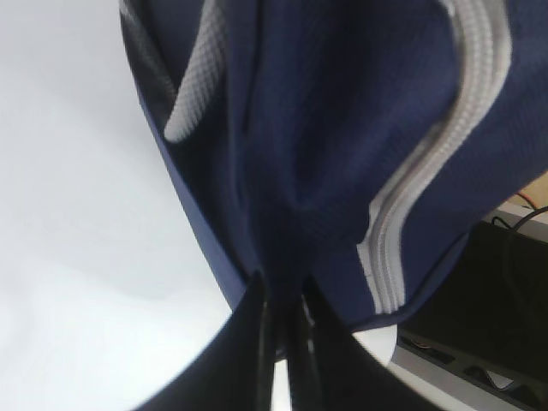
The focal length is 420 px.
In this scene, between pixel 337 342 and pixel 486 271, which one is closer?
pixel 337 342

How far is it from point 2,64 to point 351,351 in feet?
1.214

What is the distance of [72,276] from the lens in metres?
0.325

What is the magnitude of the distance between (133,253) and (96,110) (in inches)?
4.58

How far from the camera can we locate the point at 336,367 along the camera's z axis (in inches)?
2.85

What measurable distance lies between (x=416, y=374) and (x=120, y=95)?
2.319ft

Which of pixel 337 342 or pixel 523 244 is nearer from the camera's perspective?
pixel 337 342

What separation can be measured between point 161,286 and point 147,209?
6.1 cm

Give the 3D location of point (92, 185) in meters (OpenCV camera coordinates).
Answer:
(-0.142, -0.005, 0.332)

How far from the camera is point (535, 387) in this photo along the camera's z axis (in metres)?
0.611

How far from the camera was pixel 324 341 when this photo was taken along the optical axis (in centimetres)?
8.1

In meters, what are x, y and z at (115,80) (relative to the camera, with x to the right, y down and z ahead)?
(-0.125, -0.087, 0.335)

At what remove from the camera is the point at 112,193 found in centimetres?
33.1

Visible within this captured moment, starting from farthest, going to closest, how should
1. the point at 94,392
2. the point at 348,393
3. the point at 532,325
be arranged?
the point at 532,325
the point at 94,392
the point at 348,393

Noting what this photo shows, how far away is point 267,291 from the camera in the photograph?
10.2 centimetres

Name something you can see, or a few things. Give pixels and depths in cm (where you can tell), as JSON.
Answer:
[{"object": "grey zipper", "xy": [429, 170]}, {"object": "white desk", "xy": [78, 258], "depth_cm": 32.7}, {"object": "lunch bag", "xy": [342, 155]}, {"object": "grey webbing handle", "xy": [194, 86]}]

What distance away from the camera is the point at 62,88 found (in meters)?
0.336

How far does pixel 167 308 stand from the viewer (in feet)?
1.074
